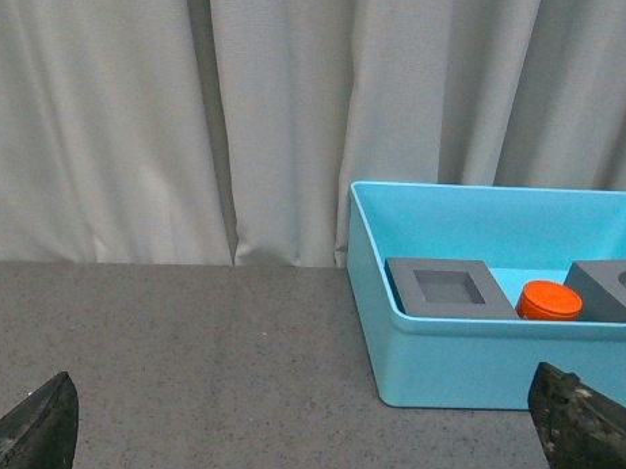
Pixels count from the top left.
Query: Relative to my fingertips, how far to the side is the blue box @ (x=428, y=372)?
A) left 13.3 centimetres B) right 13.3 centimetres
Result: B
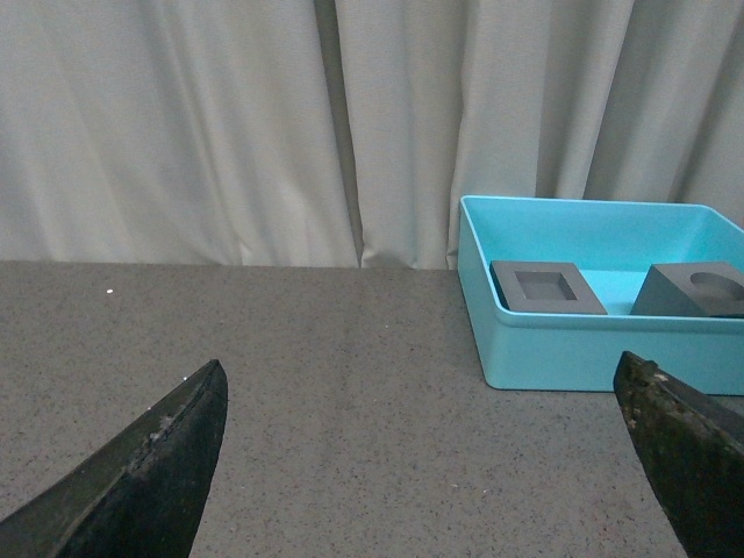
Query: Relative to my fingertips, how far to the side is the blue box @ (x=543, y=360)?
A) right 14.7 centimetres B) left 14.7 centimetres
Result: A
